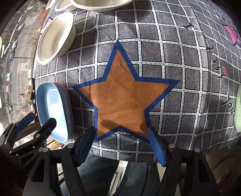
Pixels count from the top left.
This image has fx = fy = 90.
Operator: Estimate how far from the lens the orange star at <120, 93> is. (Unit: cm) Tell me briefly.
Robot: From where the picture was taken, the orange star at <120, 93> is about 14.0 cm away.
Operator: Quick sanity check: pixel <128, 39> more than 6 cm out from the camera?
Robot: yes
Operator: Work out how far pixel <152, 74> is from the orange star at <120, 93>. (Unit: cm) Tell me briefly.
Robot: Going straight from pixel <152, 74> to the orange star at <120, 93> covers 5.6 cm.
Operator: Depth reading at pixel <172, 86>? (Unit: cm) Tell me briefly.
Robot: The z-distance from the camera to pixel <172, 86> is 11.9 cm.
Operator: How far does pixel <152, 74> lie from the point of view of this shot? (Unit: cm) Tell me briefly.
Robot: From where the picture was taken, pixel <152, 74> is about 12.3 cm away.
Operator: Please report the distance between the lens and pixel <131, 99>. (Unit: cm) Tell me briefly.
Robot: The camera is separated from pixel <131, 99> by 13.8 cm.
